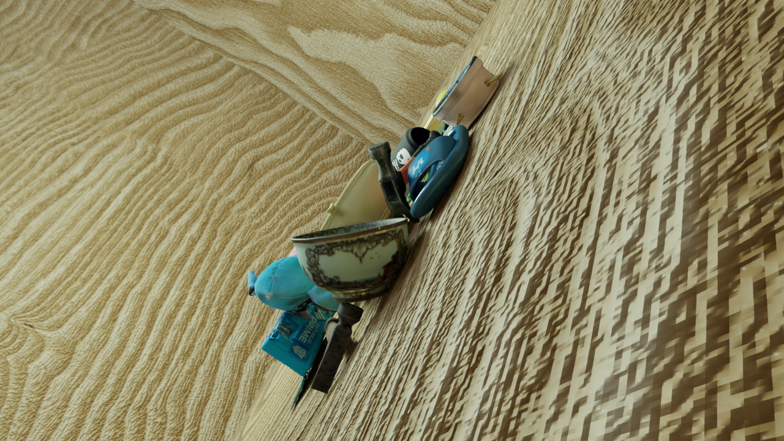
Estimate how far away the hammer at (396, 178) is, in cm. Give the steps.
Edge pixels: (385, 141), (414, 222)
Actual size across the line of sight ≈ 14.3 cm
Size in the image = √((414 - 385)² + (222 - 141)²) = 86 px
Focal length ≈ 560 px
Depth = focal length · actual size / size in the image = 560 · 14.3 / 86 = 93.1 cm
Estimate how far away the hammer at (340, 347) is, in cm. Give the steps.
Edge pixels: (354, 304), (319, 391)
Actual size across the line of sight ≈ 14.8 cm
Size in the image = √((354 - 319)² + (391 - 304)²) = 94 px
Depth = focal length · actual size / size in the image = 560 · 14.8 / 94 = 88.2 cm
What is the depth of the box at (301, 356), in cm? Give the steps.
Edge pixels: (333, 313), (294, 397)
Actual size across the line of sight ≈ 17.7 cm
Size in the image = √((333 - 294)² + (397 - 313)²) = 93 px
Depth = focal length · actual size / size in the image = 560 · 17.7 / 93 = 106.6 cm
